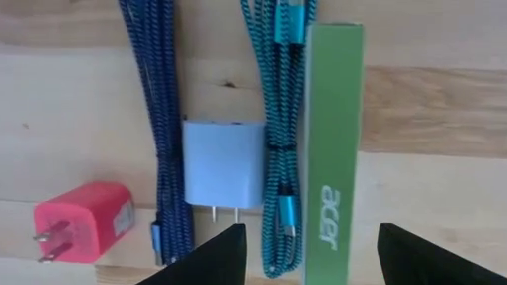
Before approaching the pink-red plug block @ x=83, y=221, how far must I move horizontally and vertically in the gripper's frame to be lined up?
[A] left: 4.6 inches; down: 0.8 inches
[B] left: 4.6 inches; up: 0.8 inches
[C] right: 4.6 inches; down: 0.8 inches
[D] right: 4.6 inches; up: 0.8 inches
[A]
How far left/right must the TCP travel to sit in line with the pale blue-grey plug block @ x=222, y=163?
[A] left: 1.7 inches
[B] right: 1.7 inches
[A]
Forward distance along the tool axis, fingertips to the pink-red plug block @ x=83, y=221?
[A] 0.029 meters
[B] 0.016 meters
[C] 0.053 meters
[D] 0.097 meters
[C]
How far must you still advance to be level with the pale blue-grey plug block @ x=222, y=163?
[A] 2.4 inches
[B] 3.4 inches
[A]
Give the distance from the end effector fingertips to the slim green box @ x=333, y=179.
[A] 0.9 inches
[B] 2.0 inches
[A]
